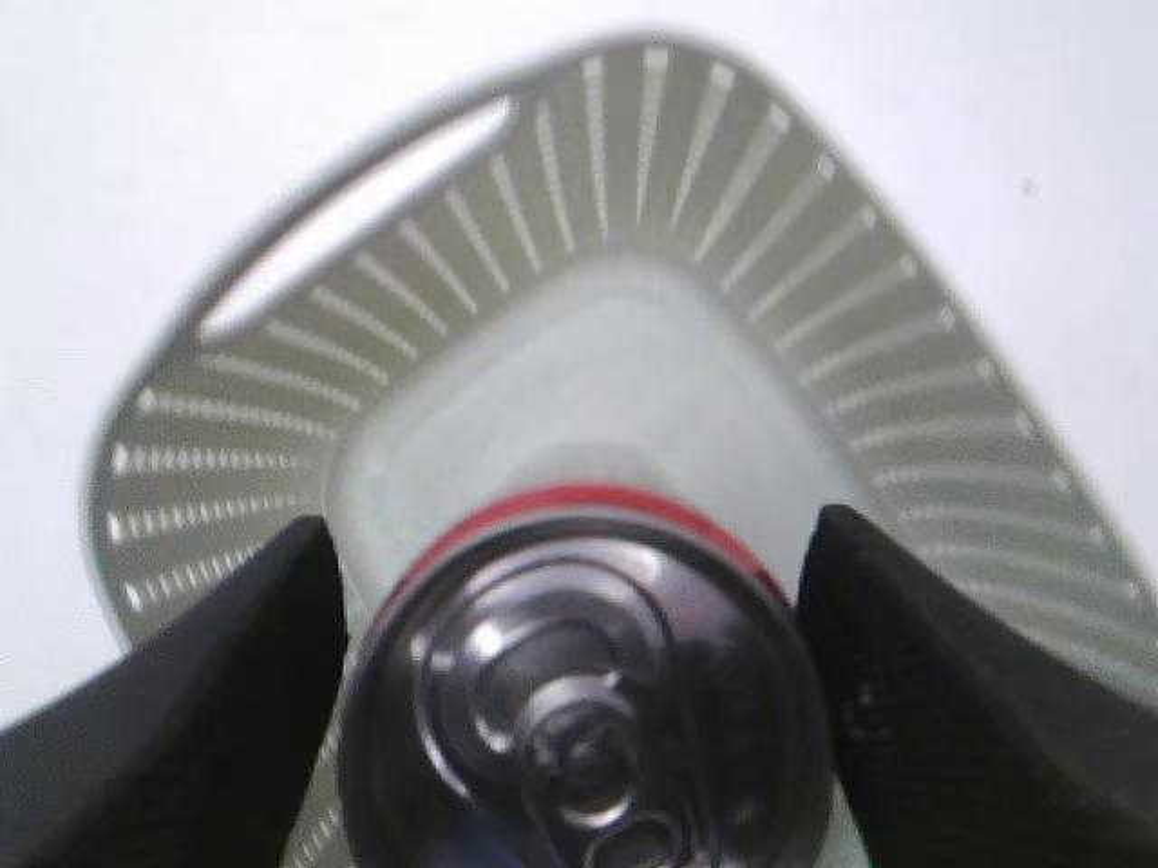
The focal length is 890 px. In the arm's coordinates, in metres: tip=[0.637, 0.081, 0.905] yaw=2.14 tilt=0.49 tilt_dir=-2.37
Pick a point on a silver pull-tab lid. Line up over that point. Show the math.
Silver pull-tab lid: pixel (590, 715)
Where the gripper would land: (574, 587)
Gap right in the picture ≈ 0.005 m
Gap up in the picture ≈ -0.008 m
Picture right, in the arm's axes = (cos(yaw), sin(yaw)) = (cos(2.14), sin(2.14)) = (-0.539, 0.842)
Picture up, in the arm's axes = (-sin(yaw), cos(yaw)) = (-0.842, -0.539)
Move = gap right × picture right + gap up × picture up = 0.005 × (-0.539, 0.842) + (-0.008) × (-0.842, -0.539) = (0.004, 0.009) m
Target = tip + move = (0.637, 0.081) + (0.004, 0.009) = (0.641, 0.090) m
Distance to move = √(0.004² + 0.009²) = 0.010 m
Lined up to begin with (within 0.02 m)? 0.010 < 0.02, so yes
